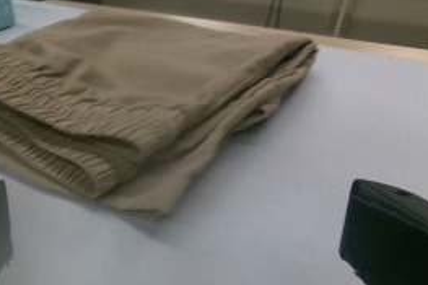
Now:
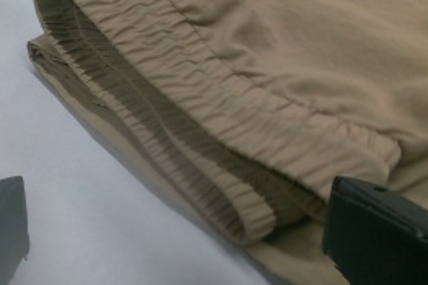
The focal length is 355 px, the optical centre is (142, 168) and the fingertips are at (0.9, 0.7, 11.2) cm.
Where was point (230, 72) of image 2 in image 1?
[77, 100]
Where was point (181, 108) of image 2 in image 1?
[38, 119]
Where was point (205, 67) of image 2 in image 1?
[60, 99]
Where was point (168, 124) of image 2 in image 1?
[36, 136]
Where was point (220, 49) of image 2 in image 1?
[69, 88]
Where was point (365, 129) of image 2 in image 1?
[162, 109]
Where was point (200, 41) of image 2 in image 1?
[55, 85]
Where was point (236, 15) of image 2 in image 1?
[79, 68]
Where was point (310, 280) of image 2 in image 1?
[143, 203]
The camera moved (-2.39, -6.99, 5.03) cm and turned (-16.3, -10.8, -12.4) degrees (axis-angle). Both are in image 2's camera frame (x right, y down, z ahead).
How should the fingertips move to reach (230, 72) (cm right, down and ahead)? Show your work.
Match in image 1: (77, 100)
Lens distortion: small
Without the rotation = (77, 100) rotated by (16.3, 10.8, 12.4) degrees = (171, -18)
Parallax in y = -18 − 72 = -90 px
Pixels from centre = -18 − 168 = -186 px
Depth = (focal length × move down − pixels from centre × move ahead) / parallax = (355 × (-6.99) − (-186) × 5.03) / (-90) = (-2481.45 − (-935.58)) / (-90) = -1545.87 / (-90) = 17.2 cm
Right of the camera = (x − centre x) × depth / focal length = (230 − 142) × 17.2 / 355 = 4.3 cm
Down from the camera = (y − centre y) × depth / focal length = (72 − 168) × 17.2 / 355 = -4.7 cm
From the fingertips = (right, down, depth) − fingertips = (4.3, -4.7, 17.2) − (0.9, 0.7, 11.2) = (3.4, -5.4, 6.0) cm
Would the fingertips close on that exact spot? no
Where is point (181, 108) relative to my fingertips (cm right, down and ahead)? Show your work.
Match in image 1: (38, 119)
Lens distortion: small
Without the rotation = (38, 119) rotated by (16.3, 10.8, 12.4) degrees = (126, -3)
Parallax in y = -3 − 108 = -111 px
Pixels from centre = -3 − 168 = -171 px
Depth = (focal length × move down − pixels from centre × move ahead) / parallax = (355 × (-6.99) − (-171) × 5.03) / (-111) = (-2481.45 − (-860.13)) / (-111) = -1621.32 / (-111) = 14.6 cm
Right of the camera = (x − centre x) × depth / focal length = (181 − 142) × 14.6 / 355 = 1.6 cm
Down from the camera = (y − centre y) × depth / focal length = (108 − 168) × 14.6 / 355 = -2.5 cm
From the fingertips = (right, down, depth) − fingertips = (1.6, -2.5, 14.6) − (0.9, 0.7, 11.2) = (0.7, -3.2, 3.4) cm
Would the fingertips close on that exact spot? no
